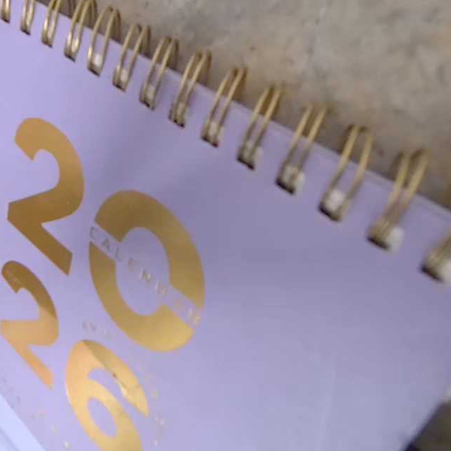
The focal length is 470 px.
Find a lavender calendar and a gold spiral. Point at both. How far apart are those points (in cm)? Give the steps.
Lavender calendar: pixel (218, 342), depth ≈ 10.2 cm
Gold spiral: pixel (227, 89), depth ≈ 9.6 cm
Offset in the image plane ≈ 4.9 cm
Depth offset = 10.2 - 9.6 = 0.6 cm
Straight-line distance = √(offset in the image plane² + depth offset²) = √(4.9² + 0.6²) = 4.9 cm
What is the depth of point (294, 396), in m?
0.093
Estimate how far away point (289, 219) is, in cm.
8.7
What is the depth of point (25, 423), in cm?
17.9
